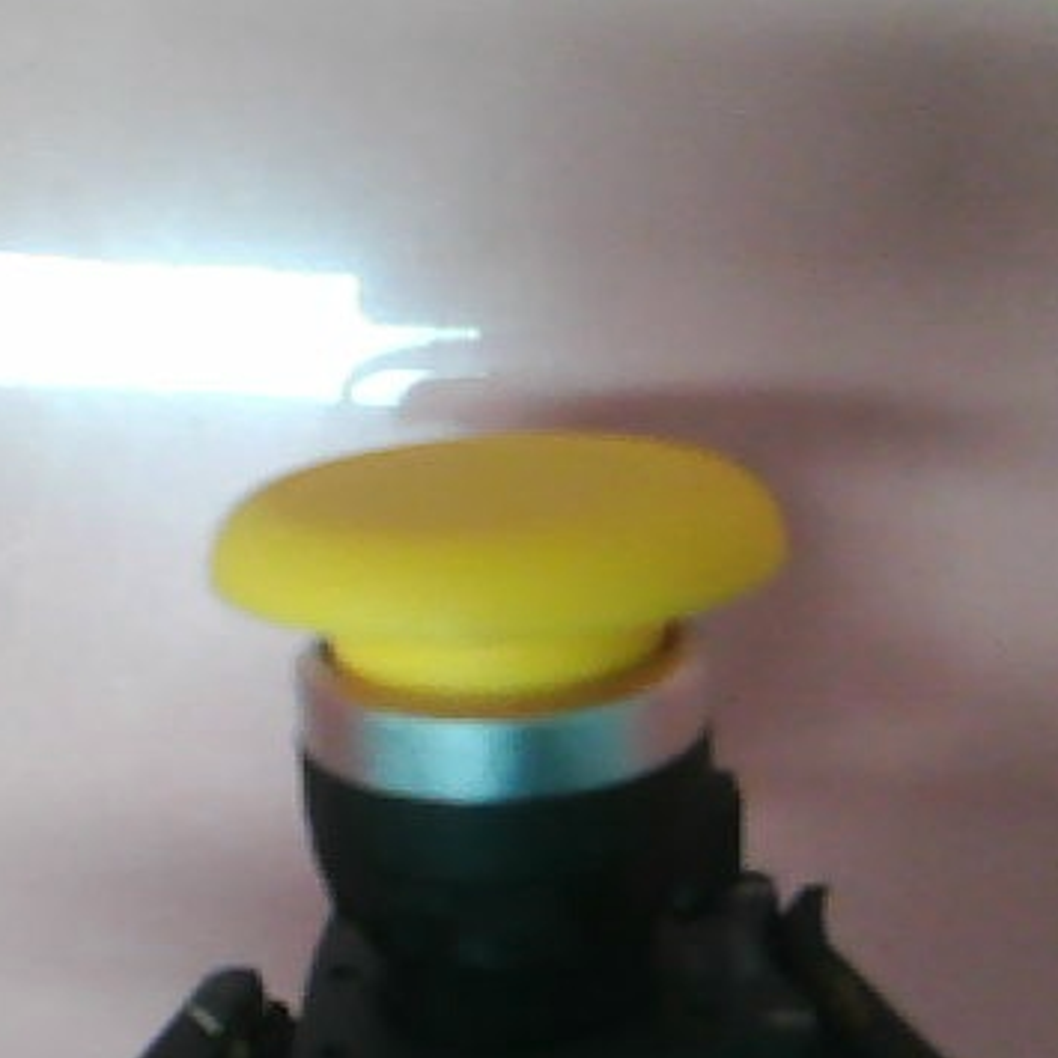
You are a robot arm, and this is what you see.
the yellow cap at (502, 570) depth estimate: 8.9 cm
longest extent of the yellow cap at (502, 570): 3.7 cm
